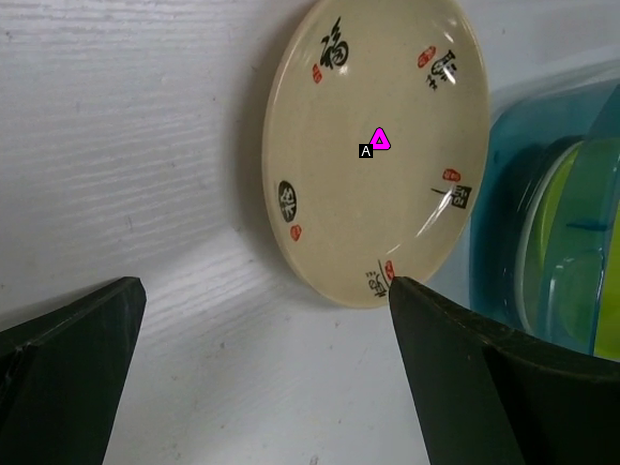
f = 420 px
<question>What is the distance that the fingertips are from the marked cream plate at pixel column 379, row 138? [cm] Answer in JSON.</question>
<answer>{"result_cm": 10.2}</answer>
